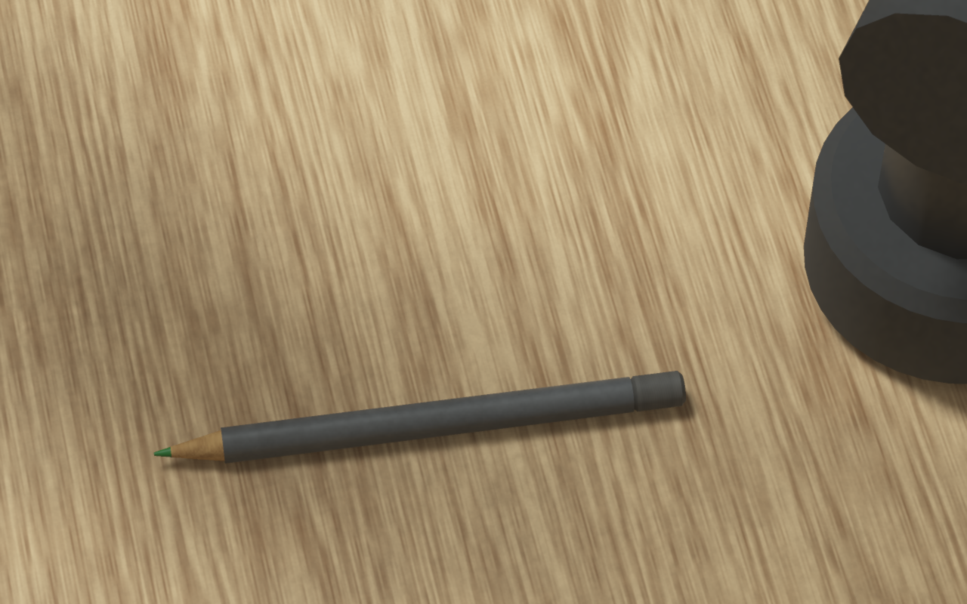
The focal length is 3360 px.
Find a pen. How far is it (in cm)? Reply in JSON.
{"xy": [435, 418], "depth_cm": 80.6}
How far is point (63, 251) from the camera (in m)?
0.84
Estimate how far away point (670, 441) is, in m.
0.81
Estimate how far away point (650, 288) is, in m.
0.84
